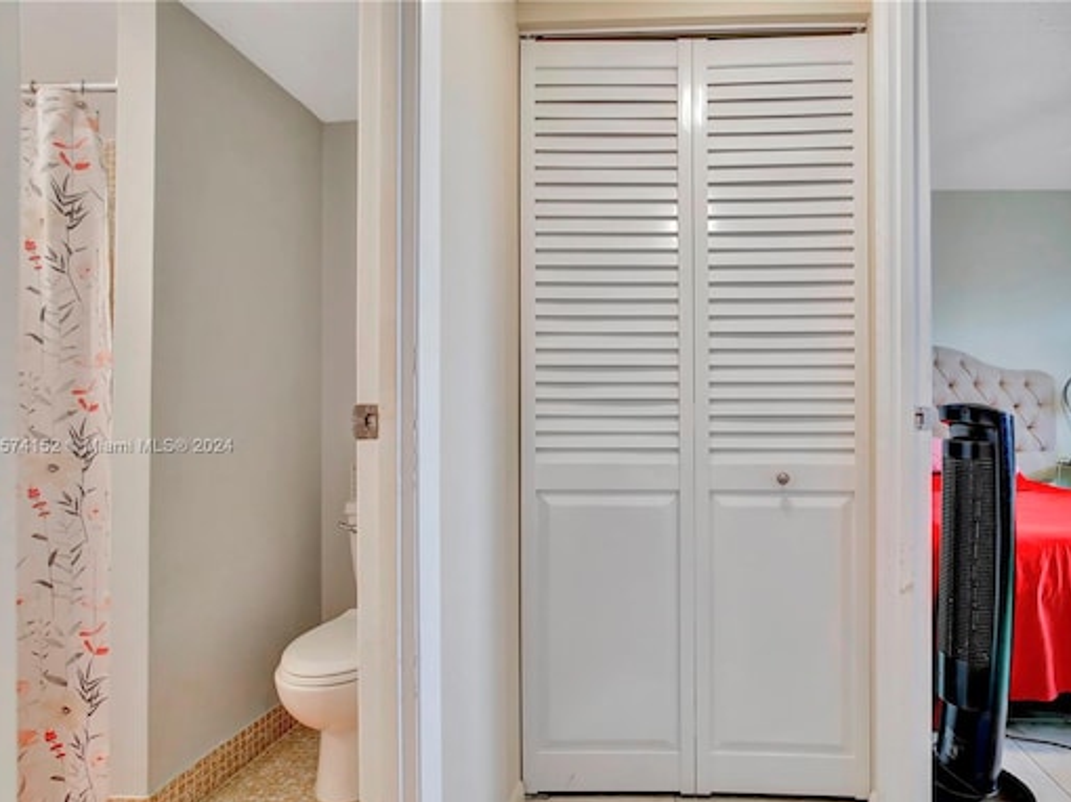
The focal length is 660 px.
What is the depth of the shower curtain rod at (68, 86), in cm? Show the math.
Edge pixels: (20, 87), (117, 87)
Real size ≈ 25.7 cm
Apparent size = 117 - 20 = 97 px
Distance = focal length * real size / apparent size = 660 * 25.7 / 97 = 174.9 cm
